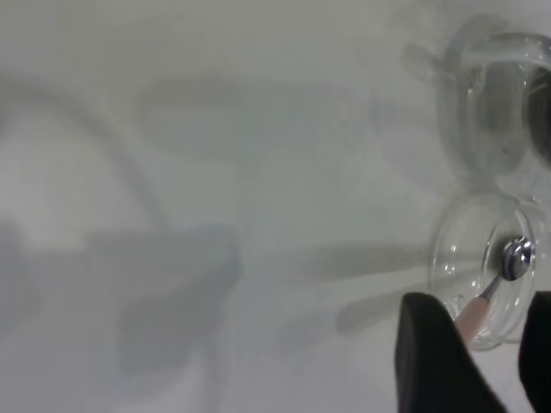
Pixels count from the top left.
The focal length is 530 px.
Relative to the camera, the surface at (3, 144) sits at a depth of 0.156 m.
The actual distance between the surface at (217, 208) and the surface at (45, 219) is close to 0.060 m.
The surface at (217, 208) lies at roughly 0.199 m from the camera.
The vector from the surface at (151, 279) to the surface at (3, 144) has a length of 0.063 m.
The depth of the surface at (58, 33) is 0.163 m.
The depth of the surface at (45, 219) is 0.163 m.
The surface at (184, 226) and the surface at (493, 285) sit about 0.197 m from each other.
